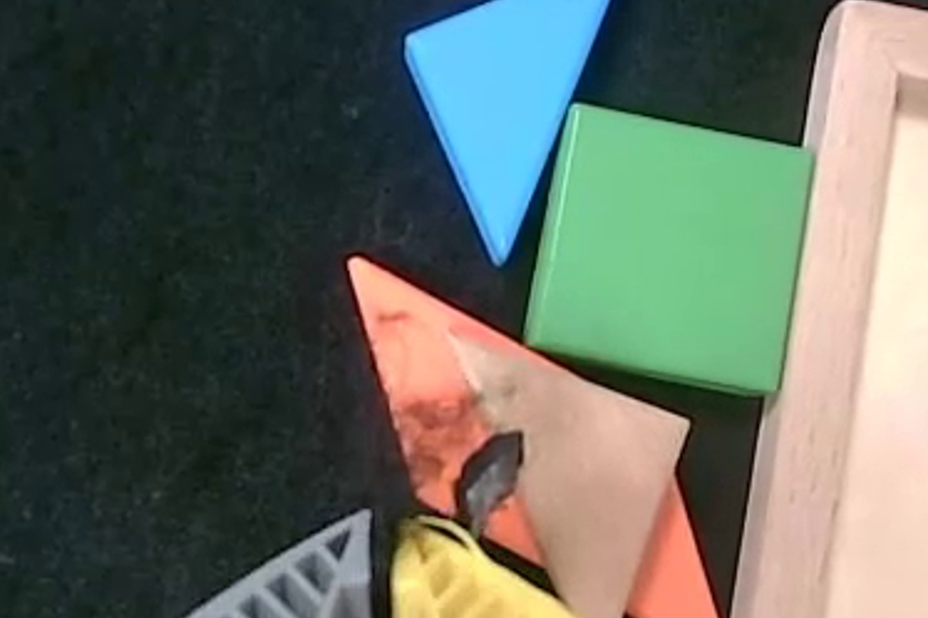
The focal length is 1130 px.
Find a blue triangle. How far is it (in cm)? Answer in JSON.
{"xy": [507, 70], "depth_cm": 15.8}
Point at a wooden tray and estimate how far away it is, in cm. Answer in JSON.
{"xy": [792, 418], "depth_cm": 15.5}
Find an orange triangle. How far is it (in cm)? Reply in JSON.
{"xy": [532, 477], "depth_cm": 14.4}
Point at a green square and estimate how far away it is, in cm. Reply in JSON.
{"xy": [668, 246], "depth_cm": 15.4}
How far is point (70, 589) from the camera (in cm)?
15.2
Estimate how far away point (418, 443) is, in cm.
15.1
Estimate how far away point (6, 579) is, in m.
0.152
